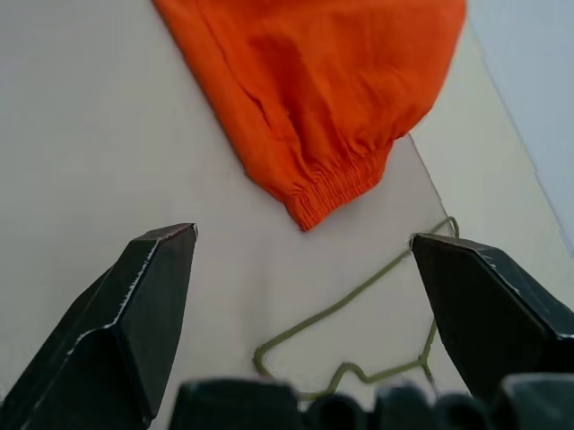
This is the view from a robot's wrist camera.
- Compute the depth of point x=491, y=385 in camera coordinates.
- Around 2.7 inches
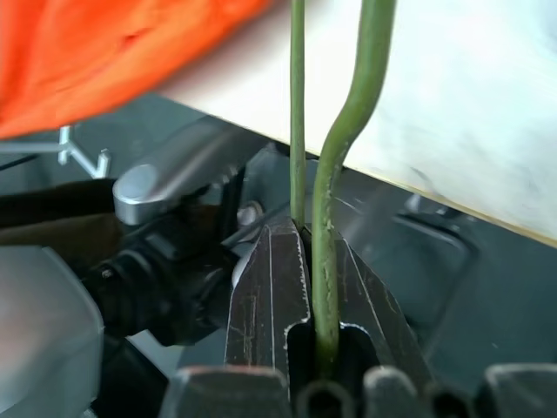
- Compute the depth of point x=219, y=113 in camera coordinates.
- Around 7.3 inches
